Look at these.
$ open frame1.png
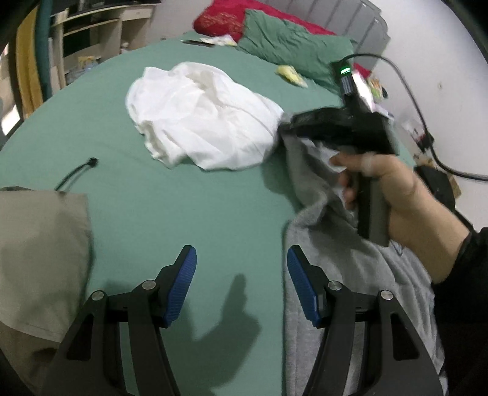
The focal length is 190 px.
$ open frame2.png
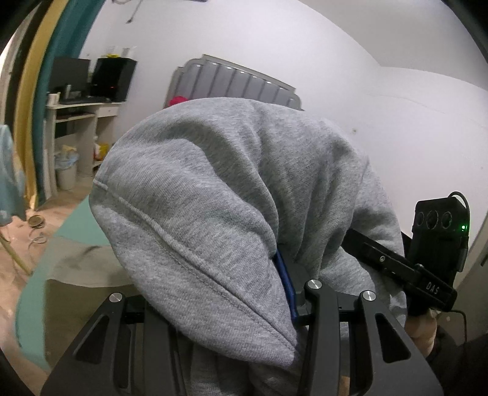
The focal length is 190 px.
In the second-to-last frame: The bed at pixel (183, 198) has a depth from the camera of 20 cm.
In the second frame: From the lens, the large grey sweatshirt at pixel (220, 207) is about 7 cm away.
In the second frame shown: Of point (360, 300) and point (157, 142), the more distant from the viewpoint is point (157, 142).
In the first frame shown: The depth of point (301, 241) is 21 cm.
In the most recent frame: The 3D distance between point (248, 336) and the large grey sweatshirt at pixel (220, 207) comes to 5 cm.
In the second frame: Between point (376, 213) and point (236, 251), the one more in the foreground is point (236, 251).
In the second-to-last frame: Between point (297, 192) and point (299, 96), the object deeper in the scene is point (299, 96).
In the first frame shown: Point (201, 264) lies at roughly 17 cm from the camera.
